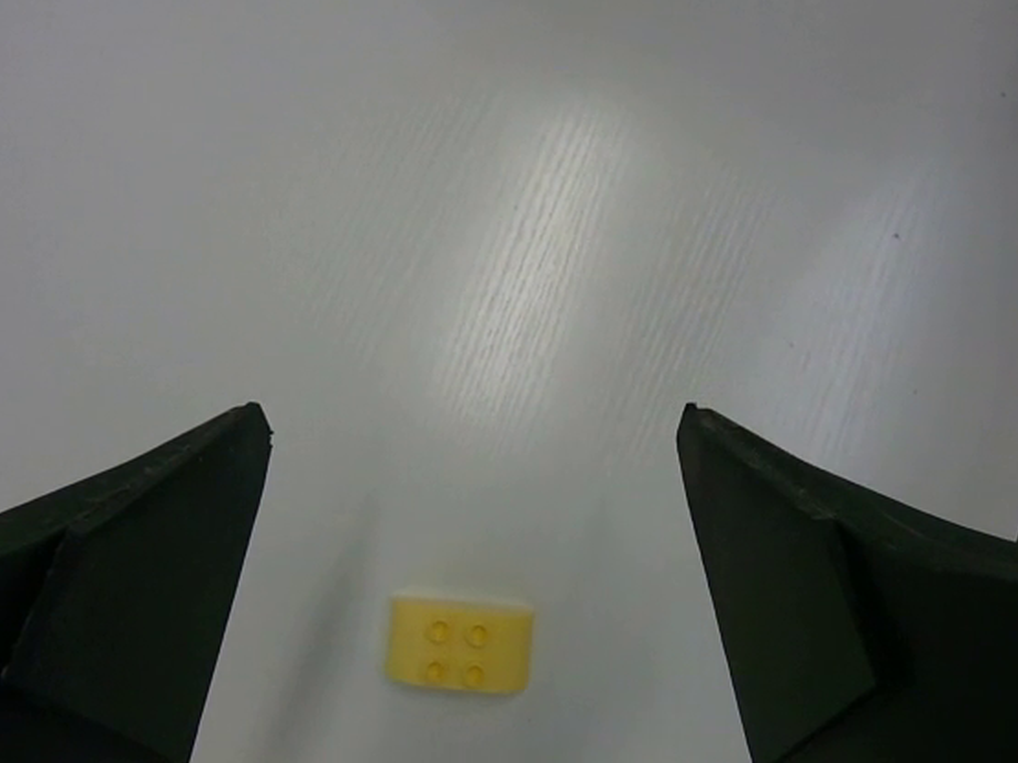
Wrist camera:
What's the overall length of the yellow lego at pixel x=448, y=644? 5.9 cm
